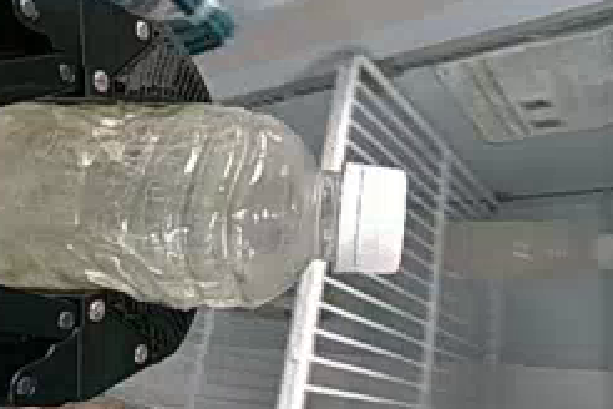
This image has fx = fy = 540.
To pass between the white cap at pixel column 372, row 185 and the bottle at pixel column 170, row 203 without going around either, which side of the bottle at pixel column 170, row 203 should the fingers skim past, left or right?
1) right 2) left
1)
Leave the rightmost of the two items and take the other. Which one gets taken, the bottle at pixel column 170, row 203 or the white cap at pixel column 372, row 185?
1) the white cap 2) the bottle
2)
